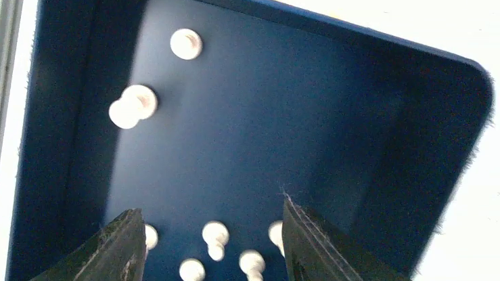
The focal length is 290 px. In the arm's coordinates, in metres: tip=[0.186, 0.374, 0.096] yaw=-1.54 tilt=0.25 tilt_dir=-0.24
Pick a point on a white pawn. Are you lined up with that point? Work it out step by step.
White pawn: pixel (216, 233)
Spot straight below the gripper: (212, 150)
Error right in the image ≈ 0.001 m
Error up in the image ≈ -0.054 m
Image right, in the arm's axes = (cos(yaw), sin(yaw)) = (cos(-1.54), sin(-1.54)) = (0.031, -1.000)
Image up, in the arm's axes = (-sin(yaw), cos(yaw)) = (1.000, 0.031)
Move = error right × image right + error up × image up = 0.001 × (0.031, -1.000) + (-0.054) × (1.000, 0.031) = (-0.054, -0.003) m
Goal = tip + move = (0.186, 0.374) + (-0.054, -0.003) = (0.132, 0.371) m
Length of the move = √((-0.054)² + (-0.003)²) = 0.054 m
Lined up (within 0.02 m)? 0.054 ≥ 0.02, so no
